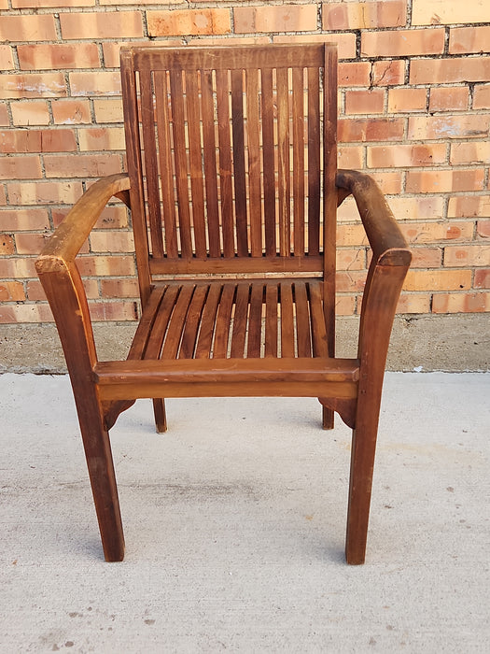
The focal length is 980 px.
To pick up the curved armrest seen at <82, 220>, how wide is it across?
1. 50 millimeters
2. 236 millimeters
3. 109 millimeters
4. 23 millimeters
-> 1
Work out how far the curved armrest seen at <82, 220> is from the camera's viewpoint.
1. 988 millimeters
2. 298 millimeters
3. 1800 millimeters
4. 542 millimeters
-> 3
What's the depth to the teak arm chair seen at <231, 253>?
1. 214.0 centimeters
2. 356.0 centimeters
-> 1
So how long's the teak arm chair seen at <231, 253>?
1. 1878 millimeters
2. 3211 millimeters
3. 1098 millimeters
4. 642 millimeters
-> 3
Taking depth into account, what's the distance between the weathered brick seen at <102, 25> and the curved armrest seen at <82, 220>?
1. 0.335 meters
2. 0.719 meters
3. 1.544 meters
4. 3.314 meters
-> 2
